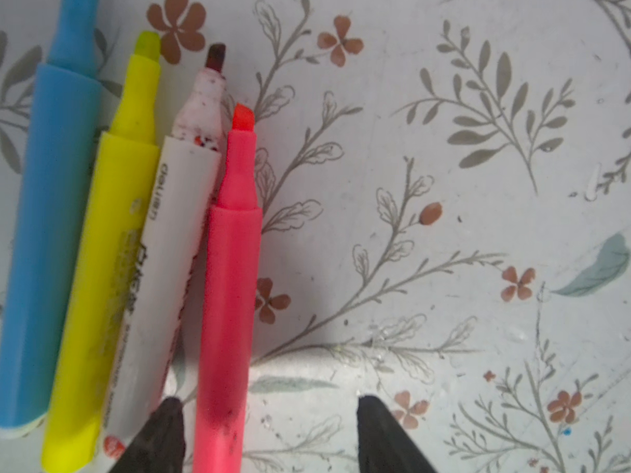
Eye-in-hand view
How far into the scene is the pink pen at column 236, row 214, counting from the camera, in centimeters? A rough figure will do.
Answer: 9 cm
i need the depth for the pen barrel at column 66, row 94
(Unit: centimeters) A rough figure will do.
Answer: 9 cm
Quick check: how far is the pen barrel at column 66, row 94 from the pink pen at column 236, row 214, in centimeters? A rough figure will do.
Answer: 5 cm
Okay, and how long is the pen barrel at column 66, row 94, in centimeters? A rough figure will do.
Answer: 9 cm
